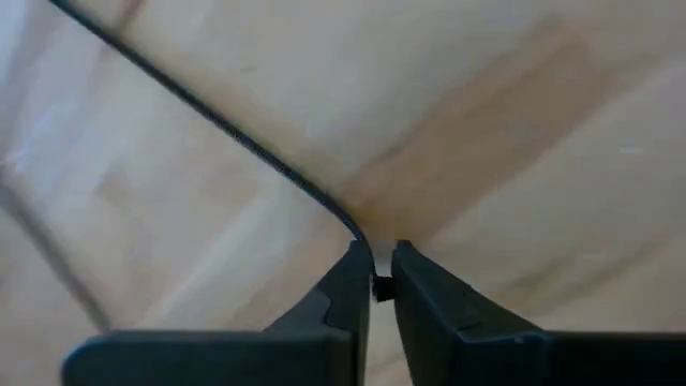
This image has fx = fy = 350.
From where this photo was taken, how far away is pixel <136, 94>? Roughly is fine. Write numbers in words. -> One hundred ten millimetres.
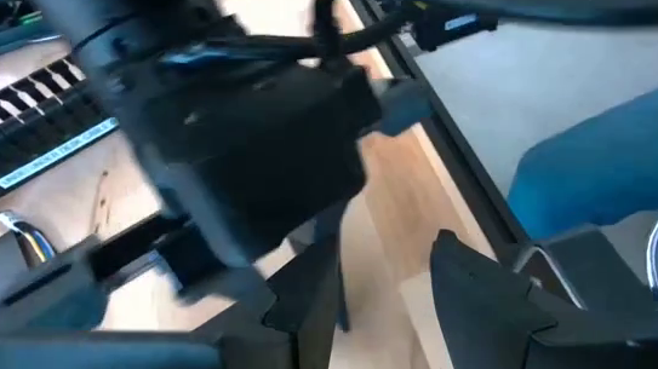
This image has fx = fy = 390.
From where this photo was taken, how far away is pixel <99, 85>? Roughly is fine. Write numbers in words. -> One hundred twenty-nine millimetres.
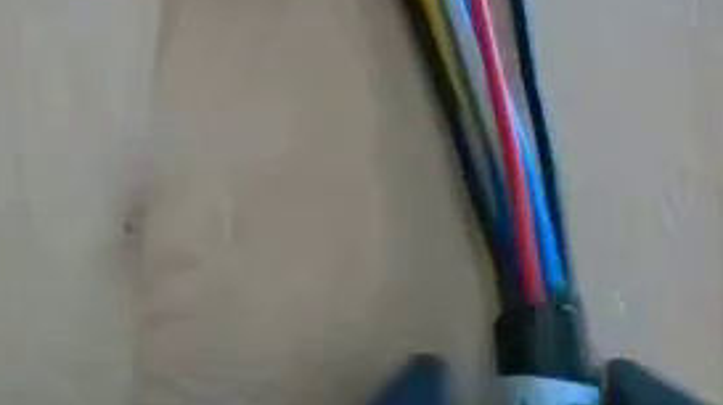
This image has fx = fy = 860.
From where this photo was taken, how far away is pixel <557, 244>? Roughly is fine. Write numbers in words. -> One hundred thirteen millimetres.
